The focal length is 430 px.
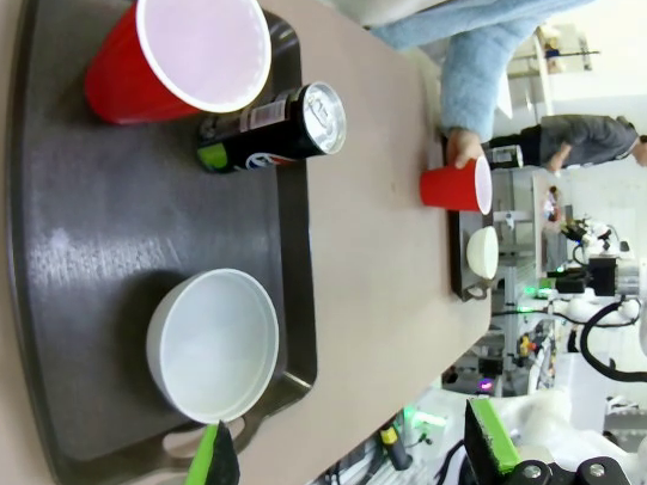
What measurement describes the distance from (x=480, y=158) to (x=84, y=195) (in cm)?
61.7

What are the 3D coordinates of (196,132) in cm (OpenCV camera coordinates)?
(-10.7, -9.3, 34.7)

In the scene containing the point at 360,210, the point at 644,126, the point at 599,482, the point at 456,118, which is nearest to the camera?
the point at 599,482

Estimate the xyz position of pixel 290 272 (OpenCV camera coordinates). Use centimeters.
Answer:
(-3.4, 3.1, 43.5)

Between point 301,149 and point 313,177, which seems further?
point 313,177

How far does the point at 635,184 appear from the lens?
3590mm

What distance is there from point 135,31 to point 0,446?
25.9 cm

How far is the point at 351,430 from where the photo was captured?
0.541 meters

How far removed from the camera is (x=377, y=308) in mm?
604

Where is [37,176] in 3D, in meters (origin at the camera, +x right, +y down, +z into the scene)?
(-0.185, -0.044, 0.236)

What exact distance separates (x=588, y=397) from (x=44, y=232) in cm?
293.9

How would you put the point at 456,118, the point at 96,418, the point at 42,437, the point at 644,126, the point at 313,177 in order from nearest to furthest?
the point at 42,437 < the point at 96,418 < the point at 313,177 < the point at 456,118 < the point at 644,126

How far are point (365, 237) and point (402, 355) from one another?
0.219 meters

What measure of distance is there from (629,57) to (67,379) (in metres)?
4.741

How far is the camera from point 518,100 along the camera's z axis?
150.19 inches

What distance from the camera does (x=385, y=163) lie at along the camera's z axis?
0.637 m

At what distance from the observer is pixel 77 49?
0.834 ft

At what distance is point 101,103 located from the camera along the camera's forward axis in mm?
254

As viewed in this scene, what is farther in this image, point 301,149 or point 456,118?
point 456,118

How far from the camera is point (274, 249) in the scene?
1.401ft

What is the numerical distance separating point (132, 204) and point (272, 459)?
0.962ft

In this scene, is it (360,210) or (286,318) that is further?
(360,210)

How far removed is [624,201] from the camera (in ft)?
12.075
